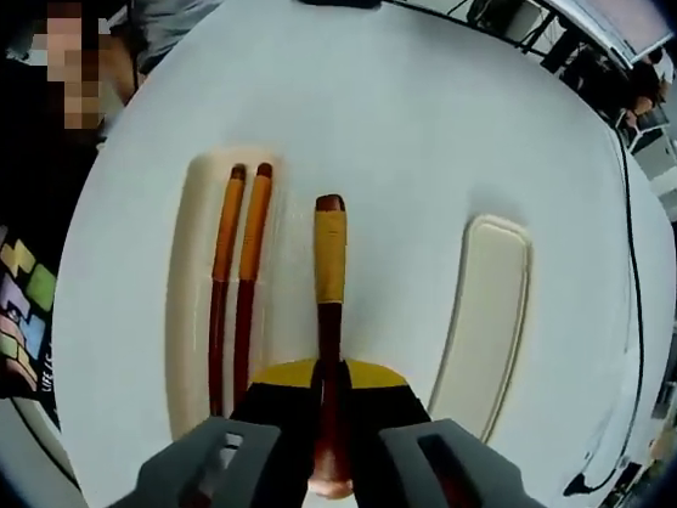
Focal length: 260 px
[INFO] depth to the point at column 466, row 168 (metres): 0.15
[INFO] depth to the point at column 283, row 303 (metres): 0.12
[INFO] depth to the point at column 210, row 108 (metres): 0.14
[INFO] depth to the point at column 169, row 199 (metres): 0.13
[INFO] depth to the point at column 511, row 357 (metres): 0.13
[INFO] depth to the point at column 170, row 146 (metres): 0.14
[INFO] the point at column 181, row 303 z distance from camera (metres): 0.12
